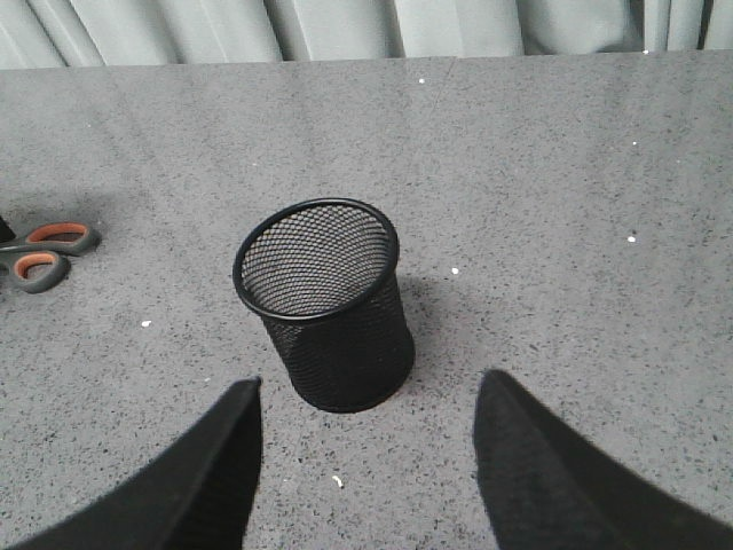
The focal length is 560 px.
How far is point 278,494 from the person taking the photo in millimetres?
307

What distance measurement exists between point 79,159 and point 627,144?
54.0 cm

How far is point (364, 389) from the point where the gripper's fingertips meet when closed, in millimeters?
207

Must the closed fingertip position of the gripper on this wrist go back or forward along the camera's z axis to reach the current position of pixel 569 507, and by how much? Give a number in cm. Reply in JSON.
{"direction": "back", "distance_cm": 4.9}

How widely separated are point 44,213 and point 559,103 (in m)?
0.497

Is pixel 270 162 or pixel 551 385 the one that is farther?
pixel 270 162

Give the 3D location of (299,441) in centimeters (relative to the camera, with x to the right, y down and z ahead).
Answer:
(-4.2, 10.4, 32.7)

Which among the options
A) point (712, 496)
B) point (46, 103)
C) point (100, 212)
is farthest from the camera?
point (46, 103)

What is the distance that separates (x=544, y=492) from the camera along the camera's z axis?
3.02 inches

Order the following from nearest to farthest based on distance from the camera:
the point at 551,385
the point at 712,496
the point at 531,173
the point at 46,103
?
1. the point at 712,496
2. the point at 551,385
3. the point at 531,173
4. the point at 46,103

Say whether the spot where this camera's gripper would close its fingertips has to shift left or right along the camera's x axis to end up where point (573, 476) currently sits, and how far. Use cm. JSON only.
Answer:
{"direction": "right", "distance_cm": 2.6}

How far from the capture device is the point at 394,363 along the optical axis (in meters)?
0.324

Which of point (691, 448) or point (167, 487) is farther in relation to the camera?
point (691, 448)

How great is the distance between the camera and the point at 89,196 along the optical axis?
552 mm

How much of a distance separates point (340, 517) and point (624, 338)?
192 millimetres

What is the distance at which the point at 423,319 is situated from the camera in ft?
1.227

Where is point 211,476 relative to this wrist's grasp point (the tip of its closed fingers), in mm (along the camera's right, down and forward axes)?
(-23, -2, -38)

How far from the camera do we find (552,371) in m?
0.328

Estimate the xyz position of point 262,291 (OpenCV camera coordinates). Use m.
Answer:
(-0.062, 0.016, 0.321)

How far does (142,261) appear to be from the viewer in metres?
0.467

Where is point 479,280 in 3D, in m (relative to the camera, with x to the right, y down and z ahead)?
(0.075, 0.012, 0.387)

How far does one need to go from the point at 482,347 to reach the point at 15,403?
0.316m

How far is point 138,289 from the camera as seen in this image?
0.444 meters

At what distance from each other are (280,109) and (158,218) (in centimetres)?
18.3

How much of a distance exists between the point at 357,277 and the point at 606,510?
0.293 m

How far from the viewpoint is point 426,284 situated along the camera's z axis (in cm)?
39.4

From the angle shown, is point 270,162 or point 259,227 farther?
point 270,162
